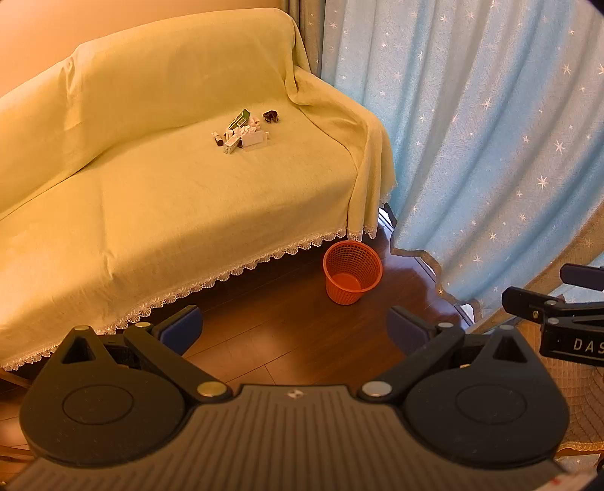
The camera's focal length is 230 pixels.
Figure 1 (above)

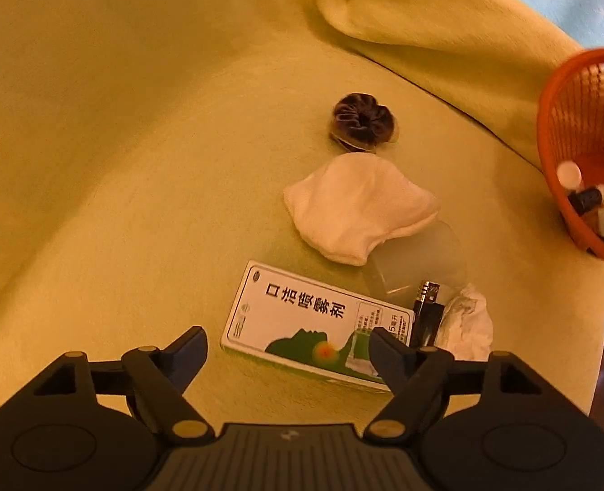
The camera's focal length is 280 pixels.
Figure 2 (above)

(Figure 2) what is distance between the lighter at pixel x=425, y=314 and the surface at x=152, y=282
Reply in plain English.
The straight-line distance between the lighter at pixel x=425, y=314 and the surface at x=152, y=282 is 18.7 cm.
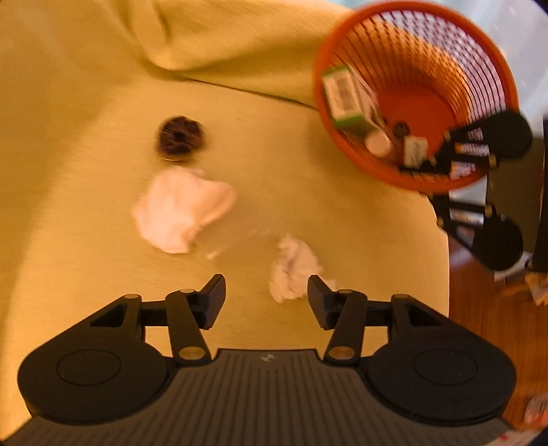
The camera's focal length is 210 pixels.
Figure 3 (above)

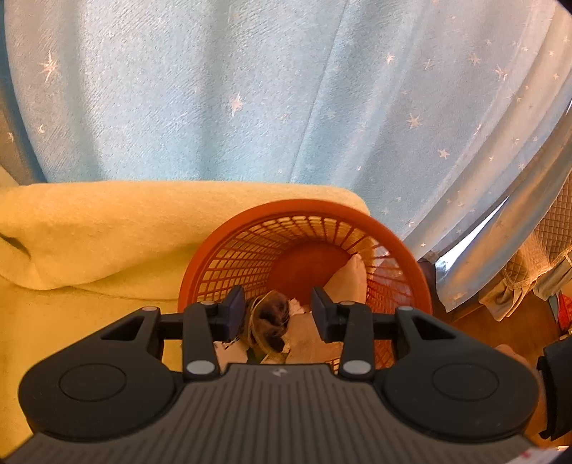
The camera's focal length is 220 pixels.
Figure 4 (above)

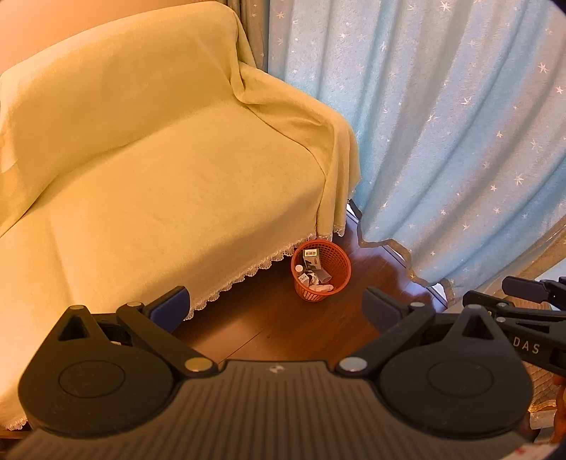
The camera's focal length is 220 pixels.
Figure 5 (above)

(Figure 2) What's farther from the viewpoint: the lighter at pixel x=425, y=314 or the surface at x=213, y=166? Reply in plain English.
Of the lighter at pixel x=425, y=314 and the surface at x=213, y=166, the more distant from the viewpoint is the surface at x=213, y=166.
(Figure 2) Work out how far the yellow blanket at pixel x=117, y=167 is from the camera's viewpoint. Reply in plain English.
The estimated depth of the yellow blanket at pixel x=117, y=167 from the camera is 20.5 cm.
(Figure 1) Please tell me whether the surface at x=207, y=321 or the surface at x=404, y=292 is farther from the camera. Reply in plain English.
From the camera's viewpoint, the farther of the surface at x=207, y=321 and the surface at x=404, y=292 is the surface at x=404, y=292.
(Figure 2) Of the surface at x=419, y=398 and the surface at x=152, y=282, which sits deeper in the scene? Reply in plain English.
Given the surface at x=419, y=398 and the surface at x=152, y=282, the farther one from the lens is the surface at x=152, y=282.
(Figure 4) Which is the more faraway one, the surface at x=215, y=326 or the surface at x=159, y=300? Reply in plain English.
Out of the surface at x=215, y=326 and the surface at x=159, y=300, the one further from the camera is the surface at x=159, y=300.
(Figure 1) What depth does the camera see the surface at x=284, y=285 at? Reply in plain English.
The depth of the surface at x=284, y=285 is 111.1 cm.
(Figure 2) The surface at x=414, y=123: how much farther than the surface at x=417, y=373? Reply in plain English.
Seen from the camera, the surface at x=414, y=123 lies further off than the surface at x=417, y=373 by about 19.2 cm.
